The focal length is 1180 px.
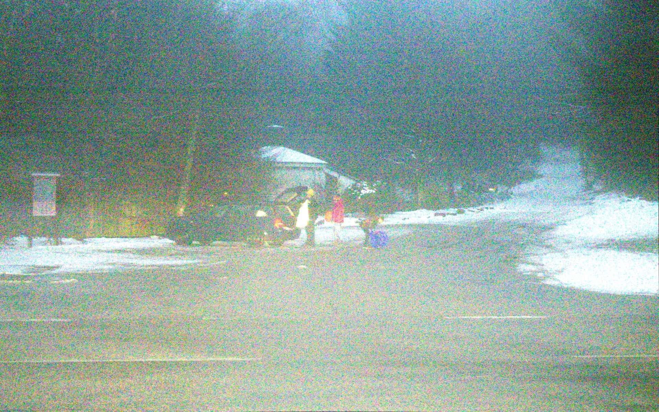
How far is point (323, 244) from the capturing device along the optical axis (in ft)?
119

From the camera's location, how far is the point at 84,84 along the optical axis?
37.4 metres

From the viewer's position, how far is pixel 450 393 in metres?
9.16

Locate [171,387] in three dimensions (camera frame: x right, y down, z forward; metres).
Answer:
(-1.24, 1.46, 9.34)

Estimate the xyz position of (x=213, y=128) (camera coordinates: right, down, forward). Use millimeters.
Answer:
(-4111, -2634, 42387)

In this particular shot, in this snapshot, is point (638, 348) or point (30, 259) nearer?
point (638, 348)

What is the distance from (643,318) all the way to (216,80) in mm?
28061

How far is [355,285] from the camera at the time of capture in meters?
20.6

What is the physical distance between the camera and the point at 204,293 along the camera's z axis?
18.7m

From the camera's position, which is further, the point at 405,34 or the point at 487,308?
the point at 405,34

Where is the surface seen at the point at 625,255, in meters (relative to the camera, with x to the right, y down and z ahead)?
(8.20, 1.46, 32.29)

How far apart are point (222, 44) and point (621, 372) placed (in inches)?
1283

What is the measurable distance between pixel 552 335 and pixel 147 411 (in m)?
6.00

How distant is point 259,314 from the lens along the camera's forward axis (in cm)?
1518

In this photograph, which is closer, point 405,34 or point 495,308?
point 495,308

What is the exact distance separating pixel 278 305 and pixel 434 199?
52.5m

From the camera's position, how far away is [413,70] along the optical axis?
66.5 meters

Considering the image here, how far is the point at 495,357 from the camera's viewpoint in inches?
434

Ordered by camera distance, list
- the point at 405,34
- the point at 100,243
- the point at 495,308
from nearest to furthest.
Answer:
the point at 495,308 → the point at 100,243 → the point at 405,34

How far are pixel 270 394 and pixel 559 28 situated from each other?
101 ft

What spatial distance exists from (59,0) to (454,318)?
70.2ft

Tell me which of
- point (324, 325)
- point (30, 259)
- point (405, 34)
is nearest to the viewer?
point (324, 325)

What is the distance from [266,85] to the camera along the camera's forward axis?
4102 centimetres
